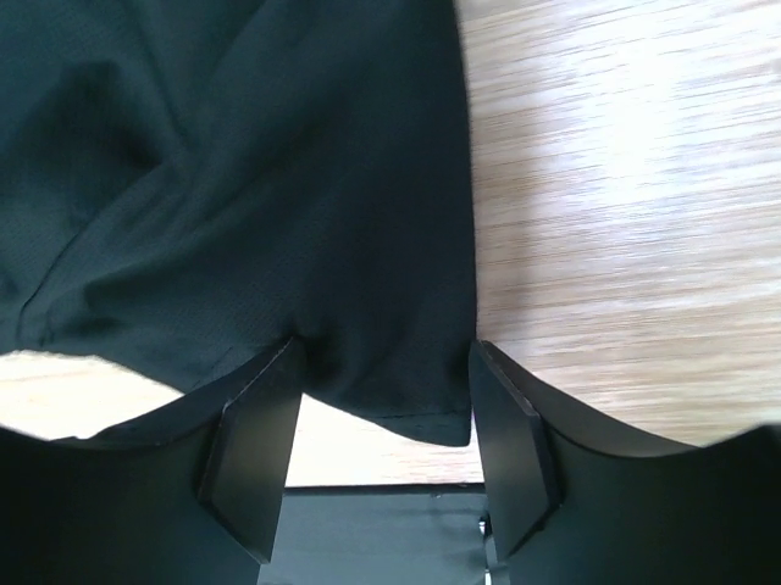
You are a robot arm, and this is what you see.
Q: how far are the fingertips from the black cloth @ (x=234, y=177) (millimetres)? Digits only.

67

